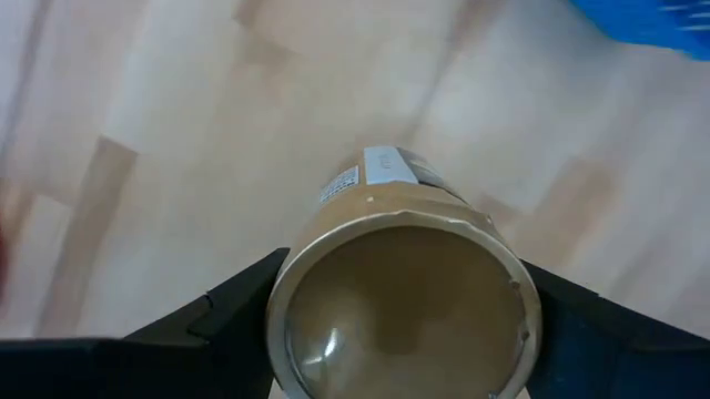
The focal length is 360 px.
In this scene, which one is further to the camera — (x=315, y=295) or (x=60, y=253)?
(x=60, y=253)

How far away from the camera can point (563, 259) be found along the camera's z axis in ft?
0.810

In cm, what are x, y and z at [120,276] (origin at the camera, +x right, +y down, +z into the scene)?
(-16.0, 5.0, 23.9)

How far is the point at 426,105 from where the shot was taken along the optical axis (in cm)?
21.4

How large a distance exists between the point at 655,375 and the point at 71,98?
0.274m

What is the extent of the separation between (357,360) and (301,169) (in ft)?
0.517

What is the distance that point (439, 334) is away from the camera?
78 mm

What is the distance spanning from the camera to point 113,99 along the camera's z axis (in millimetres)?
207

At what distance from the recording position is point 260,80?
0.207m

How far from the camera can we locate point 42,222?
0.744ft

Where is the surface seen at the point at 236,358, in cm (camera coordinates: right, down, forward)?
(-2.3, 2.9, 6.7)

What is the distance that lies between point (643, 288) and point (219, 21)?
332 mm

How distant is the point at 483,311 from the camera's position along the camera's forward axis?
7.6cm

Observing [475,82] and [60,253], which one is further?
[60,253]

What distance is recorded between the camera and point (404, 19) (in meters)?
0.201

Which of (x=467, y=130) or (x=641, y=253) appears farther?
(x=641, y=253)

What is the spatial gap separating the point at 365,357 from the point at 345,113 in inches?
6.33

